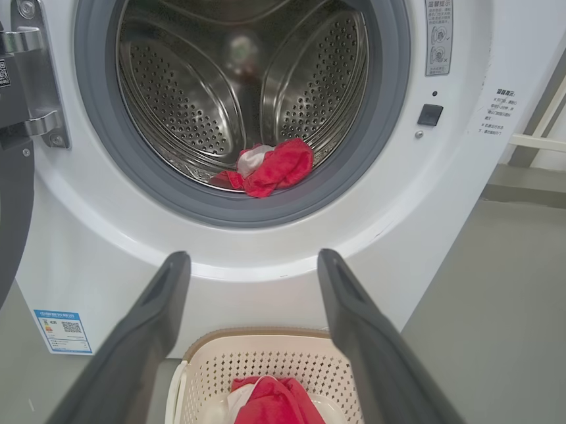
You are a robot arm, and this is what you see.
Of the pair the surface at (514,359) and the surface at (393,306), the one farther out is the surface at (514,359).
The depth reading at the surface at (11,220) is 27.0 centimeters.
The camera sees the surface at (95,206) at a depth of 36.7 centimeters.
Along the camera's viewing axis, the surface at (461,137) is 35.6 centimeters out.
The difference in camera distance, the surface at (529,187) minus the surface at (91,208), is 89.7 centimeters.
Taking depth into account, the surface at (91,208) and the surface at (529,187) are 146.3 centimeters apart.
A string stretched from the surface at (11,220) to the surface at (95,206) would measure 10.1 centimeters.
